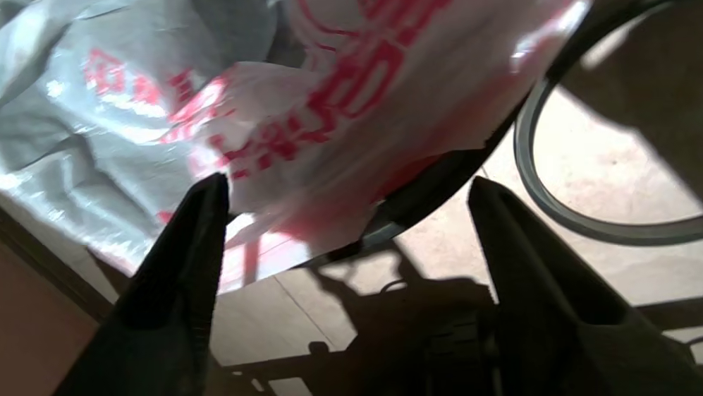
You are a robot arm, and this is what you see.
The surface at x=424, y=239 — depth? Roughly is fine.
~0.53 m
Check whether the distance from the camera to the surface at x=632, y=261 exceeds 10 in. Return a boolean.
true
